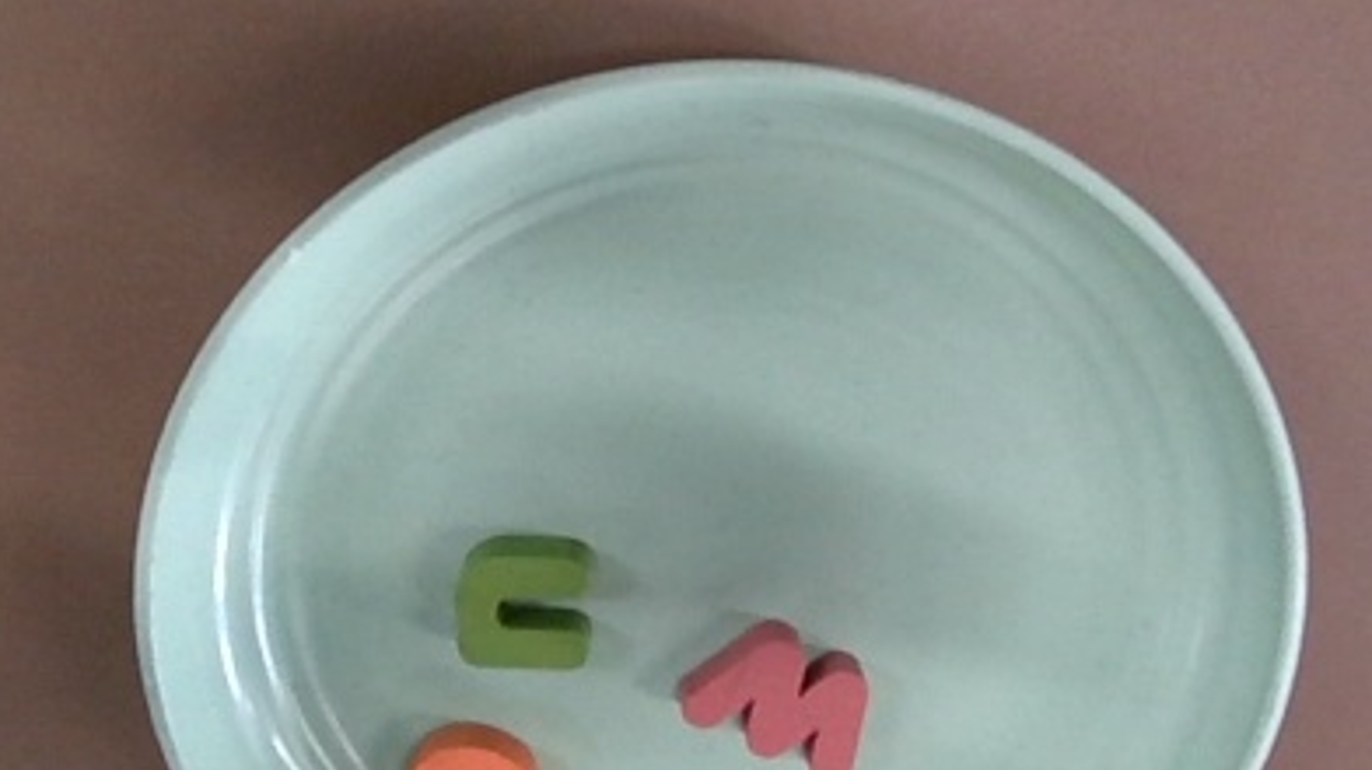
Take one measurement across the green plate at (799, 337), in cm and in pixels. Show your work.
Actual size ≈ 19.4 cm
Opposite edges: (138, 579), (1303, 579)
Apparent size = 1303 - 138 = 1165 px
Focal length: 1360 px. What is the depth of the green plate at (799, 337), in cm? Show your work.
Depth = focal length × actual size / apparent size = 1360 × 19.4 / 1165 = 22.6 cm
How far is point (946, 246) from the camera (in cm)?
23.1
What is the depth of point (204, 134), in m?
0.226
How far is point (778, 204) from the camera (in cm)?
22.8
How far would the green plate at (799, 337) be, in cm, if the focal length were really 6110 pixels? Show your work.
Depth = focal length × actual size / apparent size = 6110 × 19.4 / 1165 = 101.7 cm
